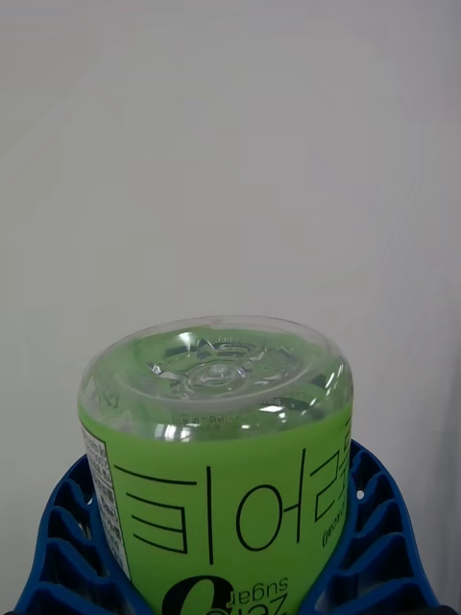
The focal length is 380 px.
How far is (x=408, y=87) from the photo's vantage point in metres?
0.421

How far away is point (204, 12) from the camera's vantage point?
0.909ft

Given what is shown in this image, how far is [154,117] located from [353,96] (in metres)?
0.233

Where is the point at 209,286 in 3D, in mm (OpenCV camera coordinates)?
(-15, -18, 299)

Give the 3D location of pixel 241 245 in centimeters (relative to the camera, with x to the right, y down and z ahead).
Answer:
(1.0, -5.3, 31.6)

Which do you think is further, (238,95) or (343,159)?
(343,159)

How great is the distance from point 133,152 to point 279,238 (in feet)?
0.490

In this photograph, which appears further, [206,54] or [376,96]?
[376,96]

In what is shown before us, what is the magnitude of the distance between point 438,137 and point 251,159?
0.296m

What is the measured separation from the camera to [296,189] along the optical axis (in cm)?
35.2

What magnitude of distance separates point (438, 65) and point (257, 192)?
30.8cm

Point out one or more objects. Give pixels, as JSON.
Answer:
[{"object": "bottle", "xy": [217, 442]}]

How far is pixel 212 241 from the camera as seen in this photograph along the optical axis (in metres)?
0.296

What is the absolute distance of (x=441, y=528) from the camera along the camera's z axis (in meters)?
0.798

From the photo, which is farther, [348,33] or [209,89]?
[348,33]

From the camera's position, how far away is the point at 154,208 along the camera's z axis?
26.7cm

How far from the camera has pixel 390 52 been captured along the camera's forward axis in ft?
1.312

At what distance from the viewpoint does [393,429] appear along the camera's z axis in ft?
1.829
